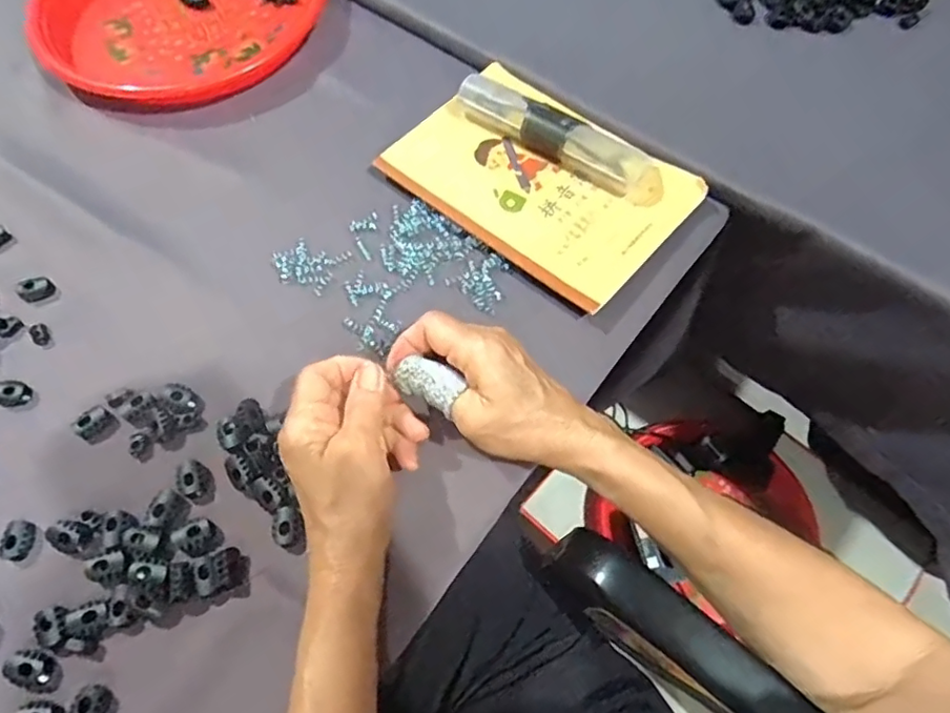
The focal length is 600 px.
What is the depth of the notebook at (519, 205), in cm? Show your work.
Endpoints: (439, 107), (653, 254)
True span ≈ 19.2 cm
Span in the image = sqrt((653 - 439)^2 + (254 - 107)^2) = 260 px
Distance from the camera = focal length * true span / span in the image = 600 * 19.2 / 260 = 44.3 cm
